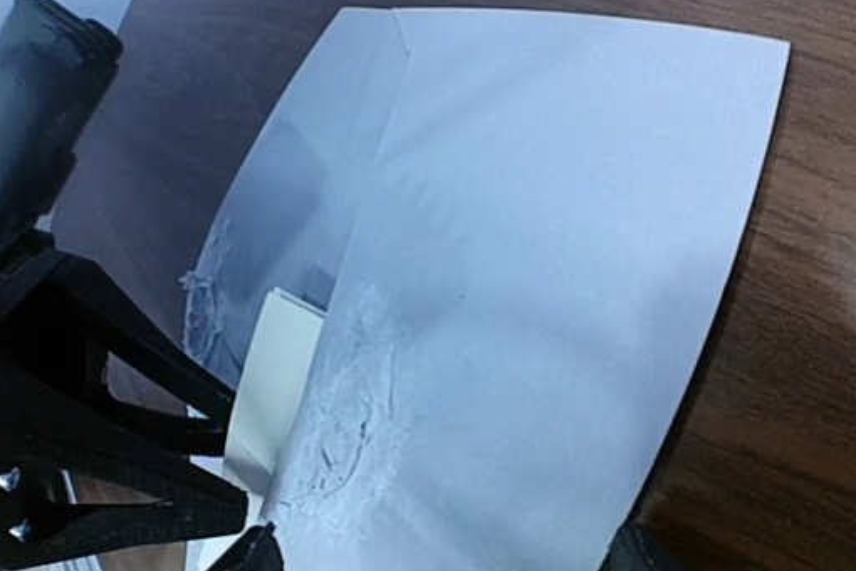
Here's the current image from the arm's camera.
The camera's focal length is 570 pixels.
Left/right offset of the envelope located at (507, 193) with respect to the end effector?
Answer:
right by 1.3 centimeters
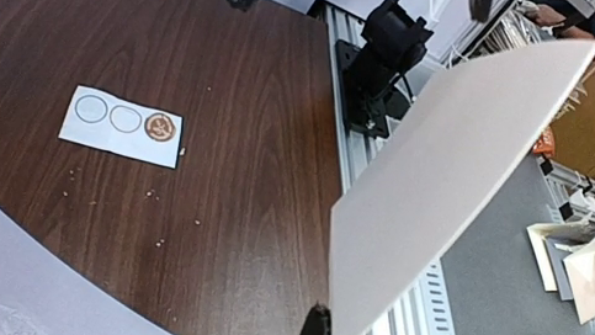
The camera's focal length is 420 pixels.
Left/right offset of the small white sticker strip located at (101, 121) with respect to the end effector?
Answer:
left by 21.9 centimeters
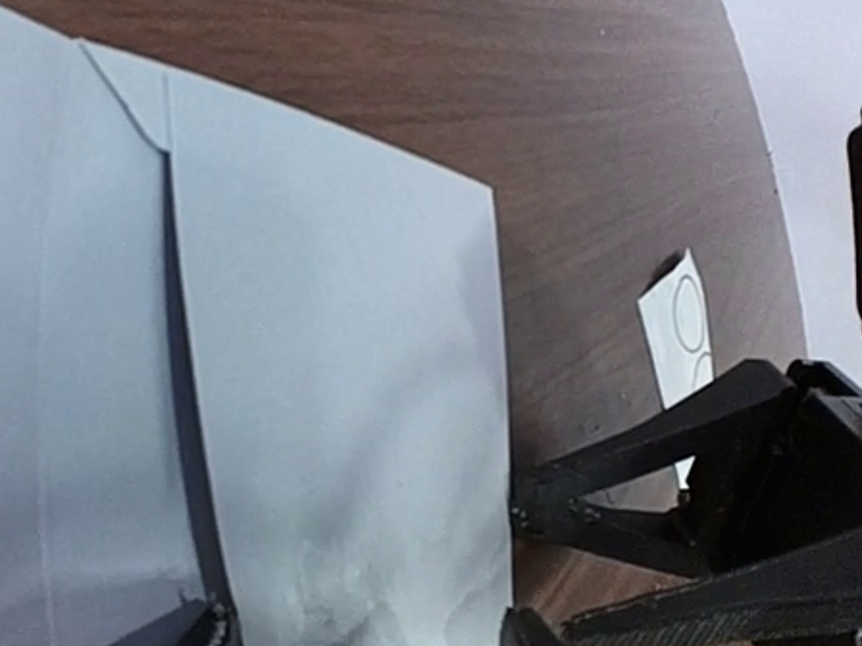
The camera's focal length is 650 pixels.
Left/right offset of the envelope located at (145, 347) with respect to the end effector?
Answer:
left by 3.4 centimeters
